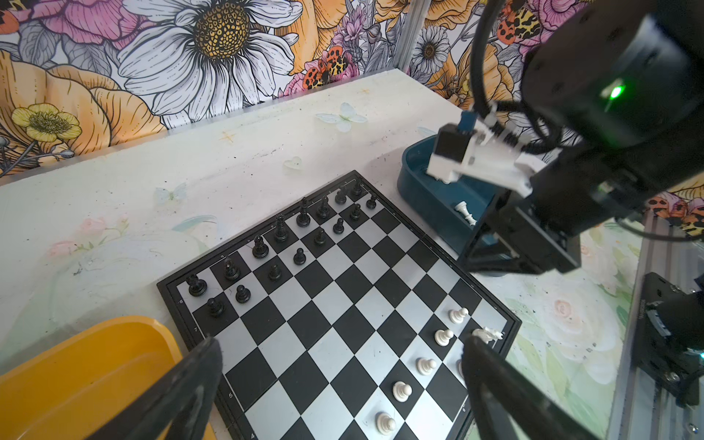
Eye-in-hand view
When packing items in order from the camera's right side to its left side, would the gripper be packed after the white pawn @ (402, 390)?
yes
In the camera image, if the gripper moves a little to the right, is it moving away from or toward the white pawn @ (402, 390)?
toward
